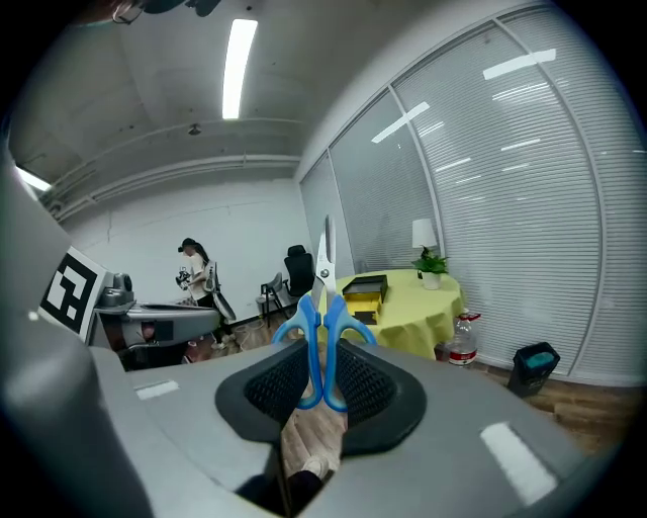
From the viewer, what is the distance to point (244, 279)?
2493mm

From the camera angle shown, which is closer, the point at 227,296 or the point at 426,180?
the point at 426,180

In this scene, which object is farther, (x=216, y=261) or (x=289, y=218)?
(x=289, y=218)

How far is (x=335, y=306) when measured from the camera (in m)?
0.112

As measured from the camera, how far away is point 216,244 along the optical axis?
2301 millimetres

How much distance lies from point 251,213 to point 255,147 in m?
1.291

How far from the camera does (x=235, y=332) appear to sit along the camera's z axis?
6.971ft

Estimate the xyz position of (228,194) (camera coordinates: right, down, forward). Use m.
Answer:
(-1.701, -1.182, 2.375)

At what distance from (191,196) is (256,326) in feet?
8.307

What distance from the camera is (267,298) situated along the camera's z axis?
2.180 meters

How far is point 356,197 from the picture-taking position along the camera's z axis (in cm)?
162.4

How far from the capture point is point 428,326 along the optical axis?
47.0 cm

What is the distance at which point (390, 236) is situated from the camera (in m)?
1.356

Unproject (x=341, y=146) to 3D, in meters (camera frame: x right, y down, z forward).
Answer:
(0.217, -1.396, 1.608)

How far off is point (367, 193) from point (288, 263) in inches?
72.89

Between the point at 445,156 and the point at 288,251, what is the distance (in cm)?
256.5

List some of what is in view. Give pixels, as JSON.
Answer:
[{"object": "scissors", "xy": [324, 335]}]

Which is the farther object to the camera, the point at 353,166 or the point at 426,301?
the point at 353,166
